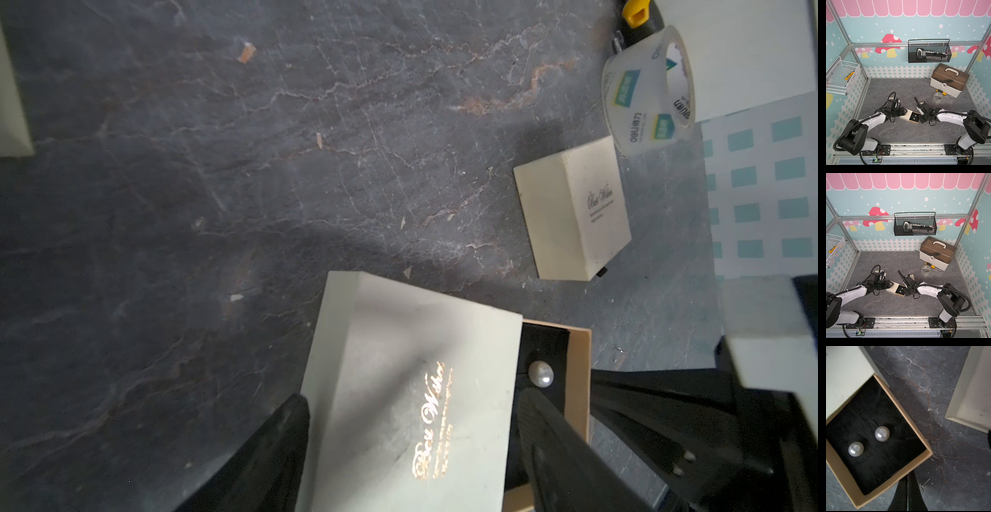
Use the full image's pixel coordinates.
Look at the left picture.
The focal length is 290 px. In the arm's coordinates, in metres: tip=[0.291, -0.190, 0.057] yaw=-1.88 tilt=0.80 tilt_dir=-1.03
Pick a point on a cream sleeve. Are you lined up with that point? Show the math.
Cream sleeve: at (399, 355)
Going straight down, the gripper lands at: (398, 401)
Offset right in the picture ≈ 0.001 m
Offset up in the picture ≈ 0.015 m
Picture right, in the arm's axes = (cos(yaw), sin(yaw)) = (cos(-1.88), sin(-1.88)) = (-0.304, -0.953)
Picture up, in the arm's axes = (-sin(yaw), cos(yaw)) = (0.953, -0.304)
Move = offset right × picture right + offset up × picture up = 0.001 × (-0.304, -0.953) + 0.015 × (0.953, -0.304) = (0.014, -0.006) m
Goal = tip + move = (0.291, -0.190) + (0.014, -0.006) = (0.305, -0.196) m
Distance to move = √(0.014² + (-0.006)²) = 0.015 m
Lined up (within 0.02 m)? 0.015 < 0.02, so yes
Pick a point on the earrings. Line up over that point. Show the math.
Earrings: at (542, 374)
Going straight down, the gripper lands at: (398, 401)
Offset right in the picture ≈ 0.103 m
Offset up in the picture ≈ -0.010 m, after correcting for the viewing angle (in raw pixels, the point is above the landing spot)
Picture right, in the arm's axes = (cos(yaw), sin(yaw)) = (cos(-1.88), sin(-1.88)) = (-0.304, -0.953)
Picture up, in the arm's axes = (-sin(yaw), cos(yaw)) = (0.953, -0.304)
Move = offset right × picture right + offset up × picture up = 0.103 × (-0.304, -0.953) + (-0.010) × (0.953, -0.304) = (-0.041, -0.095) m
Goal = tip + move = (0.291, -0.190) + (-0.041, -0.095) = (0.250, -0.285) m
Distance to move = √((-0.041)² + (-0.095)²) = 0.103 m
Already lined up (within 0.02 m)? 0.103 ≥ 0.02, so no
